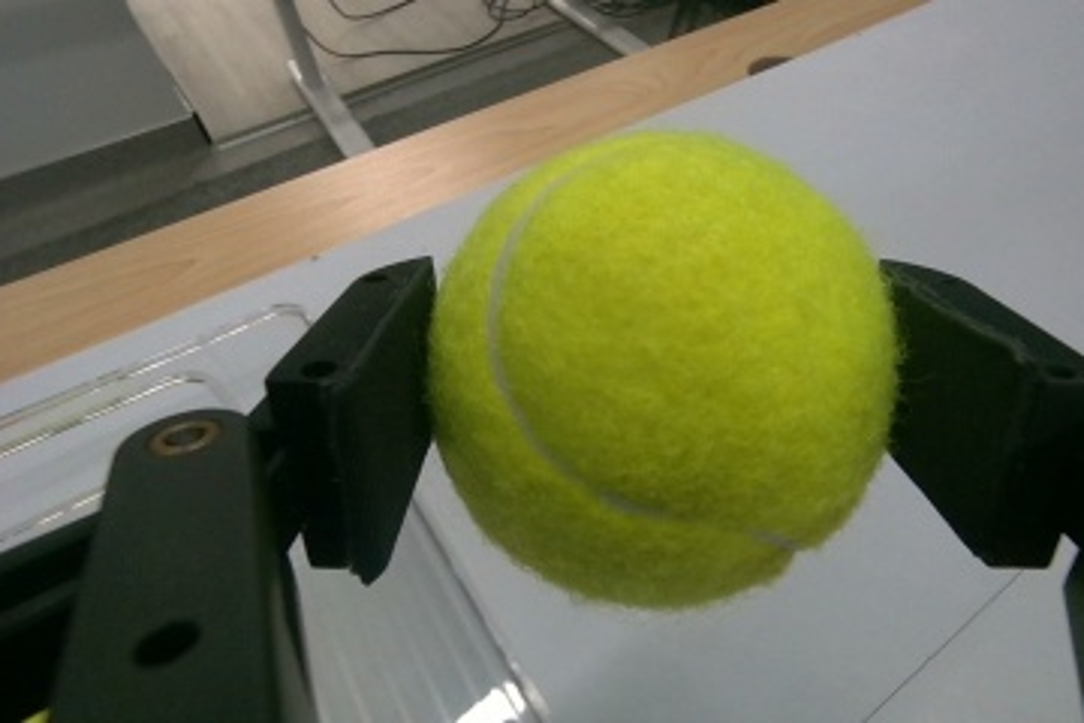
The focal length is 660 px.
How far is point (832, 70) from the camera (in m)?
0.436
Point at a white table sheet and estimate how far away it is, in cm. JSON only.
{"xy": [1070, 137], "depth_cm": 39.0}
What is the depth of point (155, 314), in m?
0.334
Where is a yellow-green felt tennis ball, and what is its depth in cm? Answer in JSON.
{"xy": [663, 363], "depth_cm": 8.2}
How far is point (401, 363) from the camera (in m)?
0.092
